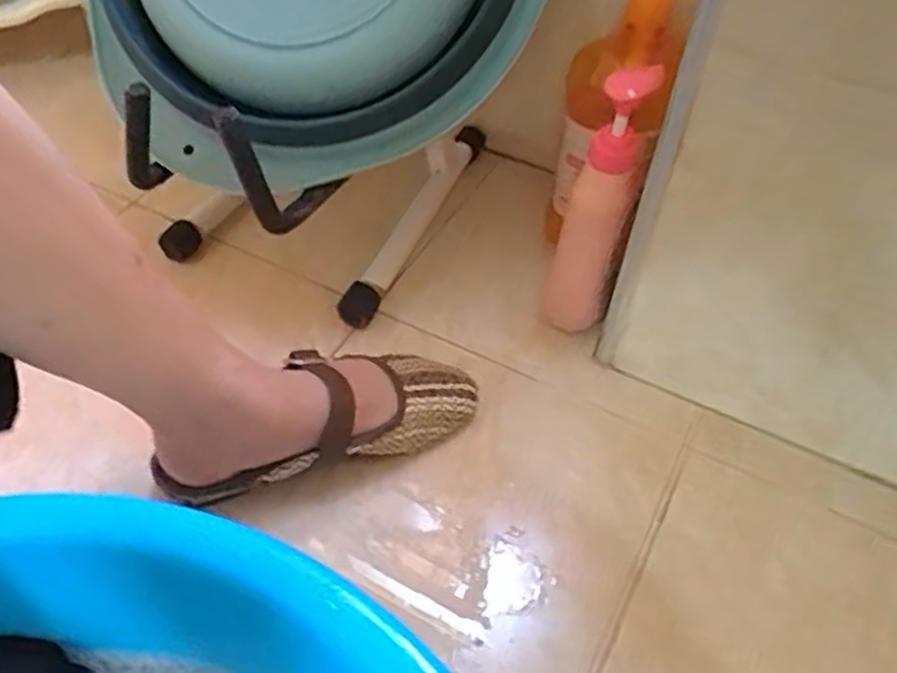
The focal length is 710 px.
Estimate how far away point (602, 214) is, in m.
0.55
